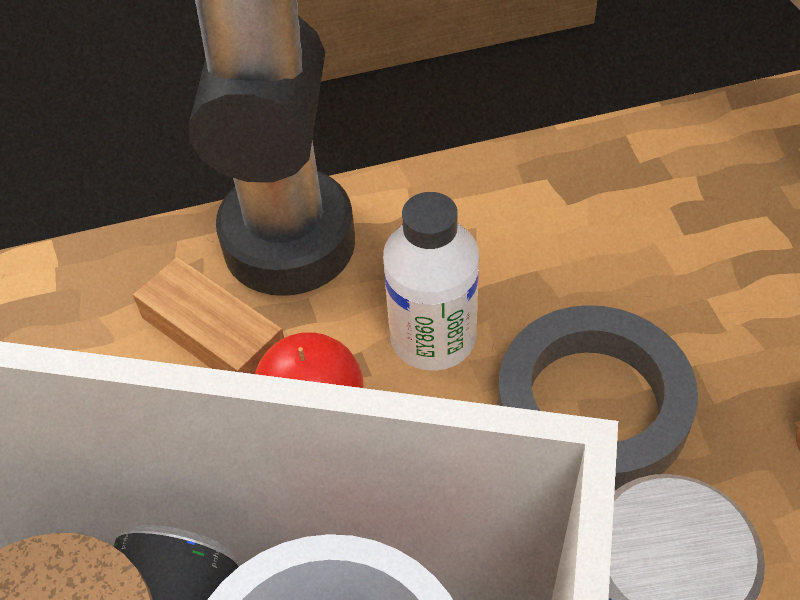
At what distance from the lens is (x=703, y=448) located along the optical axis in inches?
23.15

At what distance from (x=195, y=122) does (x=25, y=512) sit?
219mm

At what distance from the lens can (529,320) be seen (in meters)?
0.646

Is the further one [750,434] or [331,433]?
[750,434]

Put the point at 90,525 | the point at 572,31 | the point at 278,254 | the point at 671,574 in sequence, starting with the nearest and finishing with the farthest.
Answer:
1. the point at 671,574
2. the point at 90,525
3. the point at 278,254
4. the point at 572,31

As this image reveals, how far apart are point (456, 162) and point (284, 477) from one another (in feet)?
1.226

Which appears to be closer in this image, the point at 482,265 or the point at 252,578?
the point at 252,578

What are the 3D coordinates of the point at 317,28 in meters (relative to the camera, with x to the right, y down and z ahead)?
(-0.146, -0.479, 1.802)

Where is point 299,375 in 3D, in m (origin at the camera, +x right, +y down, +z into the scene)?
(-0.055, 0.041, 0.561)

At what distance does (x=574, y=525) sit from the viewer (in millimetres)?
354

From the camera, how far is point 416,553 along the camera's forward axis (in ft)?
1.473

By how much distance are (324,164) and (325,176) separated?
1109mm

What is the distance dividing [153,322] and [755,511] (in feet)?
1.239

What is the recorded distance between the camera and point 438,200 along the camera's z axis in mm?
555

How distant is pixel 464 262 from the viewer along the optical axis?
0.564m

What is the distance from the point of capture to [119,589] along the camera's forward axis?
1.291 ft

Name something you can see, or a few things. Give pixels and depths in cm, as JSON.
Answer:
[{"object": "bottle", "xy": [431, 284], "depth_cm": 56.1}]

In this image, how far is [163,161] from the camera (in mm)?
1796
